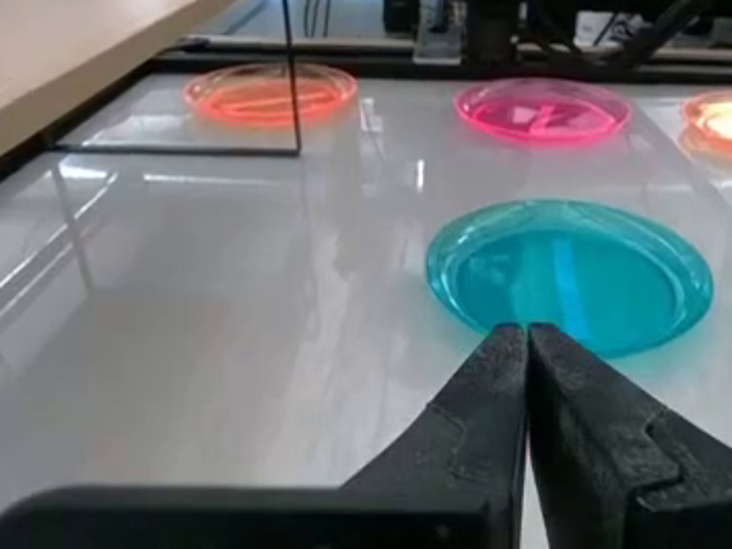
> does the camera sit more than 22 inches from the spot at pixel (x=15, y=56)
no
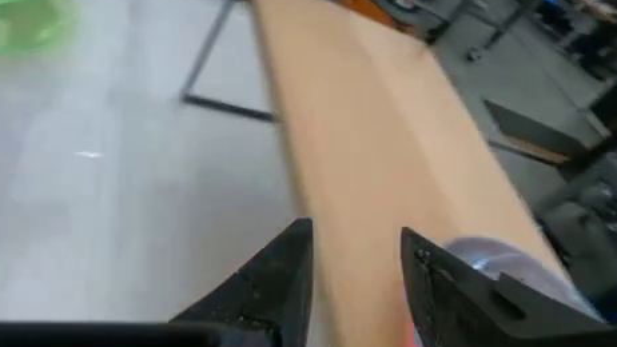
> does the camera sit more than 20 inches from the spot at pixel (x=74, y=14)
no
